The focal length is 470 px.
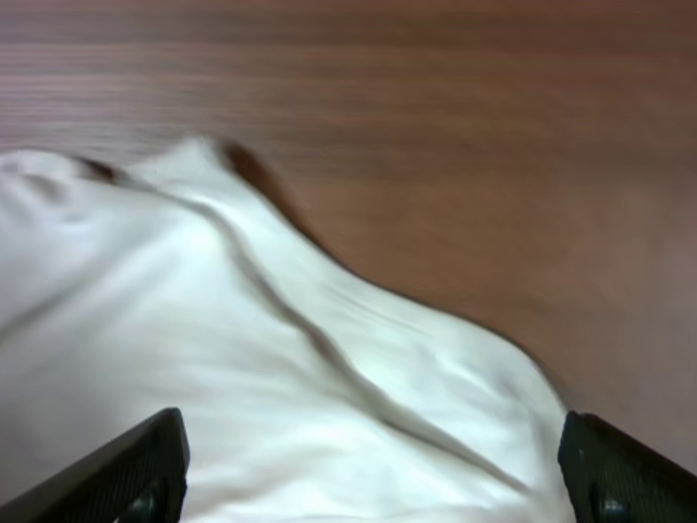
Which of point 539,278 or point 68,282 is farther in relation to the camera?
point 68,282

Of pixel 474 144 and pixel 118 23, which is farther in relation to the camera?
pixel 118 23

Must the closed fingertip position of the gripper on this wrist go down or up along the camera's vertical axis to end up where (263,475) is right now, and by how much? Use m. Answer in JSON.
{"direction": "down", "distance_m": 0.058}

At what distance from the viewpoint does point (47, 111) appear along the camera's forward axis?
212mm

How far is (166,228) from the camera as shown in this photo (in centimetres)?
20.6

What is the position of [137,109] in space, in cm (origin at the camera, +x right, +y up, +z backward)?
(-8.8, 6.4, -20.5)

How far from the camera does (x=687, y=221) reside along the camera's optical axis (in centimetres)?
16.9

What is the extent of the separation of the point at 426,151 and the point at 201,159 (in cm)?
9.3

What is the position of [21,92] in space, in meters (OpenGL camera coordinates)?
(-0.141, 0.073, -0.213)

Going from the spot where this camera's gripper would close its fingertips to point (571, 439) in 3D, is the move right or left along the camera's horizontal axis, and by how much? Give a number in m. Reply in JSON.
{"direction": "right", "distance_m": 0.036}

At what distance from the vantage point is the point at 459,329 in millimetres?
187

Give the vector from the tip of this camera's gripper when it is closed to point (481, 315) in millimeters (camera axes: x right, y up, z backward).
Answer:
(46, 13, -91)

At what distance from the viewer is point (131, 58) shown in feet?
0.668

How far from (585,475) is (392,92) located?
0.493ft

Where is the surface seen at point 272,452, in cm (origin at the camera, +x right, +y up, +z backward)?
(-3.2, -8.2, -20.5)

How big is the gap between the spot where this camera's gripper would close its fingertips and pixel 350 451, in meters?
0.114

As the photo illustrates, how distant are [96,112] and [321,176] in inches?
4.00

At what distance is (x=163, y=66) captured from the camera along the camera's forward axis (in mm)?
201

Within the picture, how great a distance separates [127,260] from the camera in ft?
0.691

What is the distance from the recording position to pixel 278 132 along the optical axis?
0.195 m

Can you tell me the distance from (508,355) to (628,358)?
1.82 inches

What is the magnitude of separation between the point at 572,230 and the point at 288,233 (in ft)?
0.373

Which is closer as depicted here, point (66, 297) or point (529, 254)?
point (529, 254)

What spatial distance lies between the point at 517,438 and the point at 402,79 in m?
0.151

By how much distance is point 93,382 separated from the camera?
0.218m
